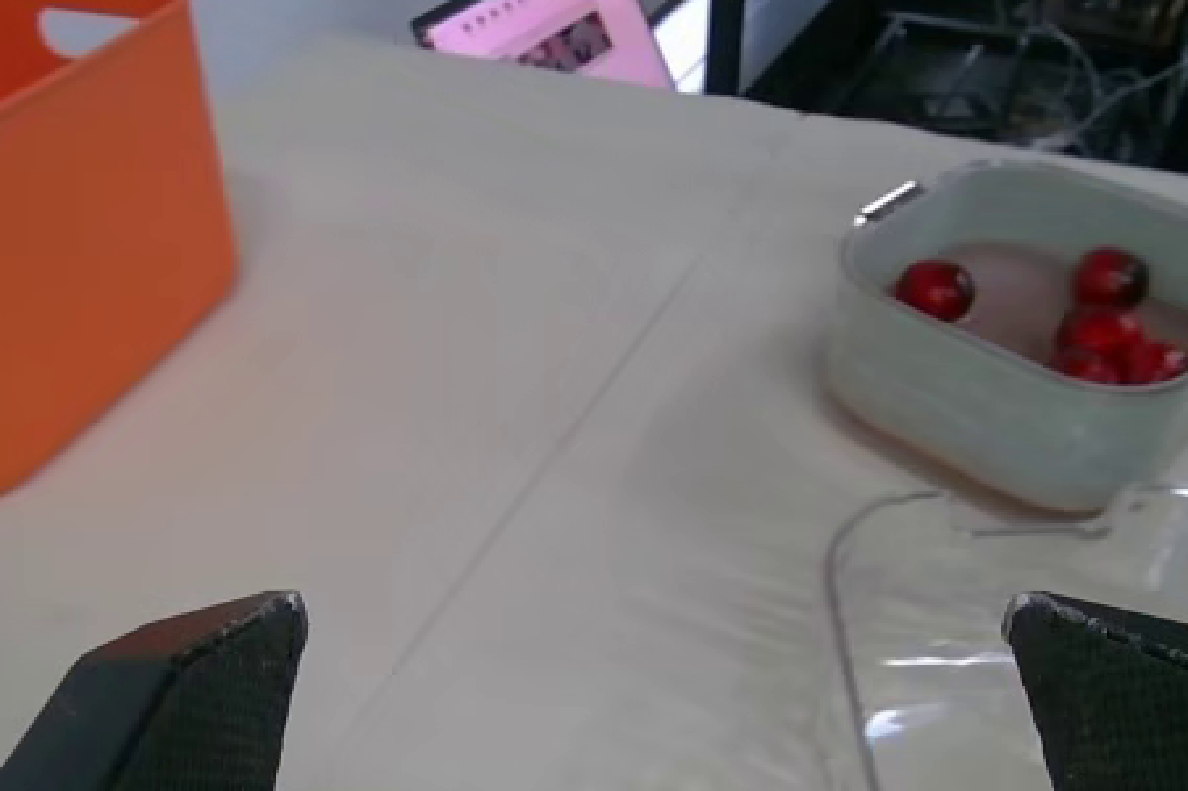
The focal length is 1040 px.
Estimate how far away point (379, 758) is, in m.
0.345
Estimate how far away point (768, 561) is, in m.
0.404
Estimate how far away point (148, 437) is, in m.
0.466
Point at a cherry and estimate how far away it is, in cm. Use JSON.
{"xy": [936, 287], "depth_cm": 44.2}
